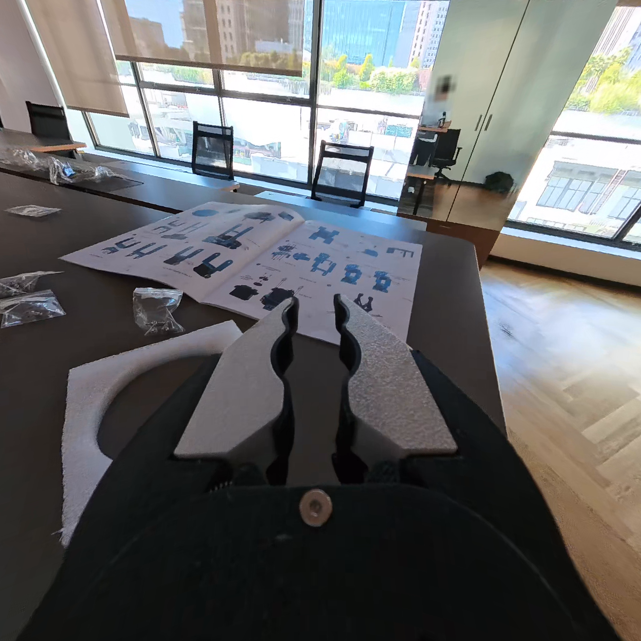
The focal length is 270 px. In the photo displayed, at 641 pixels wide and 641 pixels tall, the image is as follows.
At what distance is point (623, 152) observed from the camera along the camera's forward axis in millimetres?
2388

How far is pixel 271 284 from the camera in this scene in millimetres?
313

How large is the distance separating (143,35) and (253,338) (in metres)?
4.905

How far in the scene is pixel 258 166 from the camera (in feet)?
11.779

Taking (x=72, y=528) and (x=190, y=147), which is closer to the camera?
(x=72, y=528)

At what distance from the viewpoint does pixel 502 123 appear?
209.9 centimetres

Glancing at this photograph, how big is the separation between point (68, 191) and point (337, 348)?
634 millimetres

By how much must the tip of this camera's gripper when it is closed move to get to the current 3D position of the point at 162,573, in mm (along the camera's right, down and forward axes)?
(-23, 53, -111)

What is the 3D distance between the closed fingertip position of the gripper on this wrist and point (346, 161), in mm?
2407

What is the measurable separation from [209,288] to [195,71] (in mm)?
4323

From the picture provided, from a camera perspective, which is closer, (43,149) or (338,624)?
(338,624)

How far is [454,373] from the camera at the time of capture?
232 mm

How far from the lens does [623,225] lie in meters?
2.648

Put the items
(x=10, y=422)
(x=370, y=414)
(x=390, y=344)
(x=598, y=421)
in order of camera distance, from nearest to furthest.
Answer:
(x=370, y=414) < (x=390, y=344) < (x=10, y=422) < (x=598, y=421)

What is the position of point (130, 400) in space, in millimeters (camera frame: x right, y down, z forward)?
(-132, 56, 187)

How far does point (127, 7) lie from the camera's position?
3004 mm

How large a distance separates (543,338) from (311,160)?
301.3 cm

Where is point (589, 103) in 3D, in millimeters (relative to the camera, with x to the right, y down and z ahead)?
(2284, -1839, 2281)

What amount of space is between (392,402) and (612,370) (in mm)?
2557

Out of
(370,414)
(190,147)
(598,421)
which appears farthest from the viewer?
(190,147)

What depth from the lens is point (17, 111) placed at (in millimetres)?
3830

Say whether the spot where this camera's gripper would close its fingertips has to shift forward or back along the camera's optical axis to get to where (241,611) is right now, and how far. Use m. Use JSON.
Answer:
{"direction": "back", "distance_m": 0.114}

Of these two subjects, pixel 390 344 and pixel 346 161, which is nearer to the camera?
pixel 390 344

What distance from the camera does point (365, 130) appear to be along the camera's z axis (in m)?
2.952

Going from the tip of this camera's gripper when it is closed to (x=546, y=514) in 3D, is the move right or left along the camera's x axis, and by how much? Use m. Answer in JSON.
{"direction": "right", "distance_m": 0.046}

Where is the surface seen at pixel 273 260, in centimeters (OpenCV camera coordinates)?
(-6.3, -8.0, 35.8)

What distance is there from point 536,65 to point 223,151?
2.487 meters
